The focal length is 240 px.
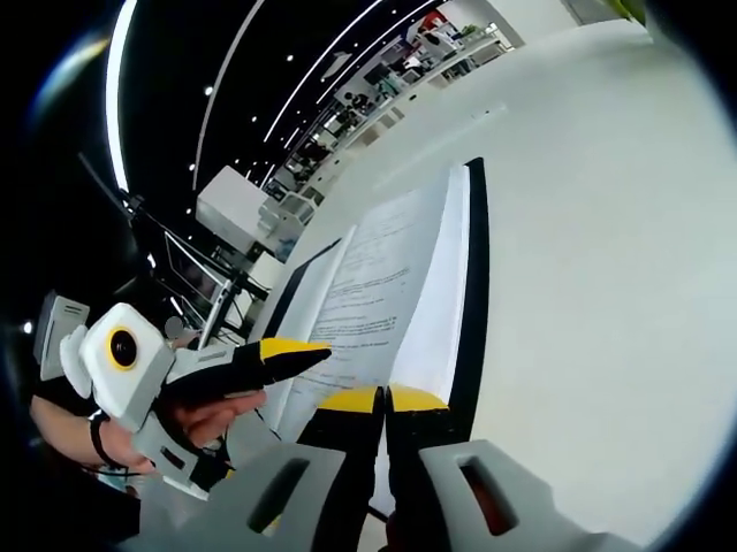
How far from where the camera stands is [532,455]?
66 millimetres

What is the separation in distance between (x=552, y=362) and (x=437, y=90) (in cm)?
235.6

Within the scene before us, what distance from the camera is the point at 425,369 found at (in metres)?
0.129

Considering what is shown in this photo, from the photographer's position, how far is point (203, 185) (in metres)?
3.642

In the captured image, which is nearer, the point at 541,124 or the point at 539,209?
the point at 539,209

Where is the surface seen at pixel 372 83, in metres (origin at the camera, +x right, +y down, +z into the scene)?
(-0.126, -4.585, 4.244)

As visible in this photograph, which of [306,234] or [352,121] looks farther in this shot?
[352,121]

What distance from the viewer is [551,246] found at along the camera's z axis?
11.4 centimetres

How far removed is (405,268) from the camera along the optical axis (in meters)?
0.201

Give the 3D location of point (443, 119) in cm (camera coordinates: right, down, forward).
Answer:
(13.6, -33.6, 40.8)

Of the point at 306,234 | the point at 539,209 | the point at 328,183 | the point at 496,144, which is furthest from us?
the point at 328,183

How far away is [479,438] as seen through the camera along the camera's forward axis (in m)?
0.089

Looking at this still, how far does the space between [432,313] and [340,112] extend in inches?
232.90

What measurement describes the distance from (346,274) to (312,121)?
5.901 metres

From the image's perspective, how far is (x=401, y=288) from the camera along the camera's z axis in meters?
0.190

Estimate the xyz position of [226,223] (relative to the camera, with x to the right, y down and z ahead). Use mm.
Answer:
(-2888, -1103, 3895)

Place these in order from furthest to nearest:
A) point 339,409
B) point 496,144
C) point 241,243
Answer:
point 241,243 > point 496,144 > point 339,409

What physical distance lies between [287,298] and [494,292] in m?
0.430

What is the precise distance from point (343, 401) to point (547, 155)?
22.5 cm

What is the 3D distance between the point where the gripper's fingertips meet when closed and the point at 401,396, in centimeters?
3.3

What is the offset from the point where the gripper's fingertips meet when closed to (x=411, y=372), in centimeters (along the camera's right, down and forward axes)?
(1.5, -1.0, 0.7)

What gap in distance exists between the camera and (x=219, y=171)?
3858mm

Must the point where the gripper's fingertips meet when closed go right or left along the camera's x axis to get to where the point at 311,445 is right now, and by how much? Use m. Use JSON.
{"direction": "left", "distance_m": 0.024}

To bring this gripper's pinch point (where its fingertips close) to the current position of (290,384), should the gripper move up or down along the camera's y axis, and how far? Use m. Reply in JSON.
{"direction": "down", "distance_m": 0.053}

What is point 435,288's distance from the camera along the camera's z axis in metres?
0.163
